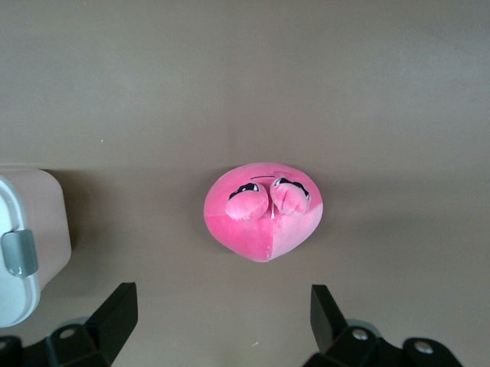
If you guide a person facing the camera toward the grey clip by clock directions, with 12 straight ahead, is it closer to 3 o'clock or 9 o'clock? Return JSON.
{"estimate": "3 o'clock"}

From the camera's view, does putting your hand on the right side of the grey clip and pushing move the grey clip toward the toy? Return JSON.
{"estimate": "no"}

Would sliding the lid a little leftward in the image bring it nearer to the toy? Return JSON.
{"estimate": "no"}

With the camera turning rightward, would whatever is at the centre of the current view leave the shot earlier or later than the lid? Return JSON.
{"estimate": "later"}

